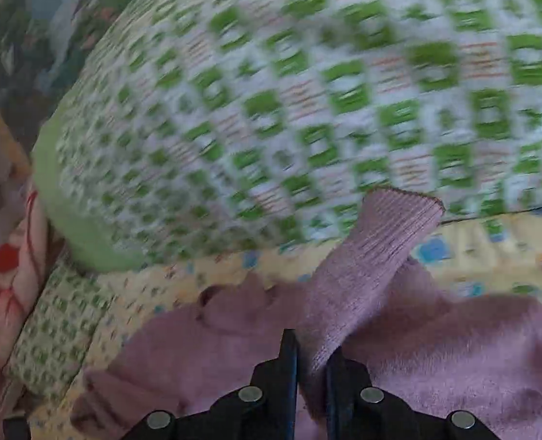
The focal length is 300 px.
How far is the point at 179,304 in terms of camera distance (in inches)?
18.26

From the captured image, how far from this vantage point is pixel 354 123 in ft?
0.862

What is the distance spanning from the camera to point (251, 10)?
0.762ft

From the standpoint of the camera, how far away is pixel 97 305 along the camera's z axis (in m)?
0.641

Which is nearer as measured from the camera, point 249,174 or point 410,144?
point 410,144

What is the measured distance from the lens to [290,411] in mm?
67

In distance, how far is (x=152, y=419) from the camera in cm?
6.1

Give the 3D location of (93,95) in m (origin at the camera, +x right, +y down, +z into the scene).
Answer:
(-0.272, -0.197, 0.368)

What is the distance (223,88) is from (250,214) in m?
0.169

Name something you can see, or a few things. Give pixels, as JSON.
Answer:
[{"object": "raised ribbed cuff", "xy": [387, 227]}]

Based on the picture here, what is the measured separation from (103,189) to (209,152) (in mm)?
253

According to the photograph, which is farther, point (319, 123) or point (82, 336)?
point (82, 336)

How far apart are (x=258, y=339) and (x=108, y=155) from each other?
1.154 ft

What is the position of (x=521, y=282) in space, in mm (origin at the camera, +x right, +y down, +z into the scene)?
(218, 47, 190)

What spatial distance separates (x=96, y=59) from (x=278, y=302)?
0.423 meters

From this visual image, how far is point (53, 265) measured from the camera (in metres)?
0.681

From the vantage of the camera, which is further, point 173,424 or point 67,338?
point 67,338

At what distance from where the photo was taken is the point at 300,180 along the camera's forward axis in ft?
1.078
